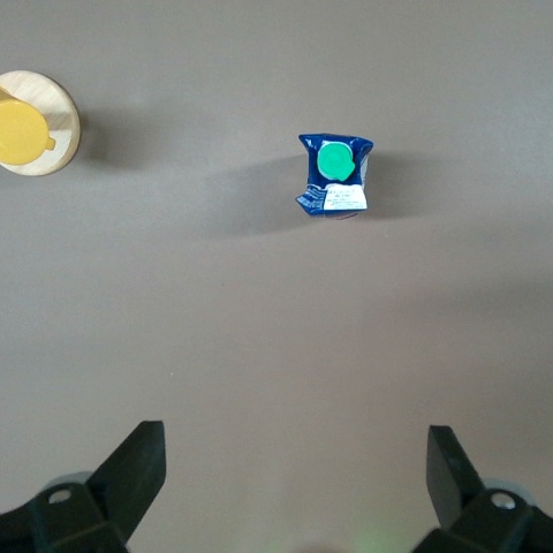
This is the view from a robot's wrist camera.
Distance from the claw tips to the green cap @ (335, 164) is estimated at 28.1cm.
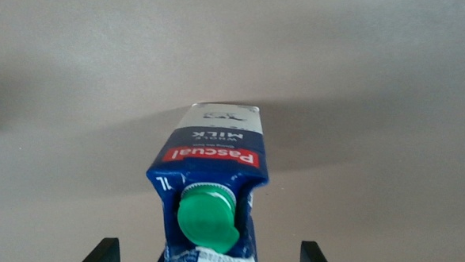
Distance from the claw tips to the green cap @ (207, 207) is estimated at 3.1cm.
